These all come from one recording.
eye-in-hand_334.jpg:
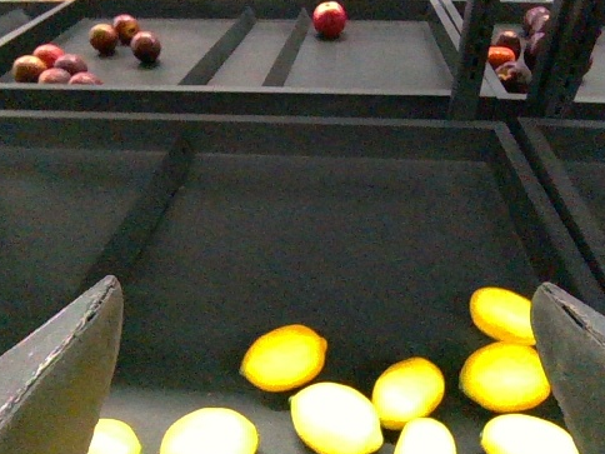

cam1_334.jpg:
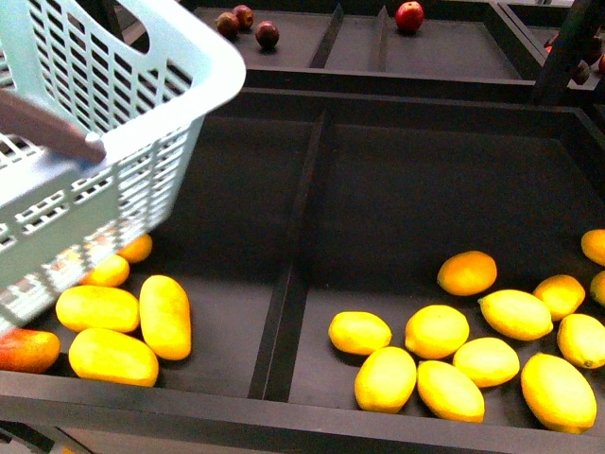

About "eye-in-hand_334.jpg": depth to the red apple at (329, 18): 5 ft
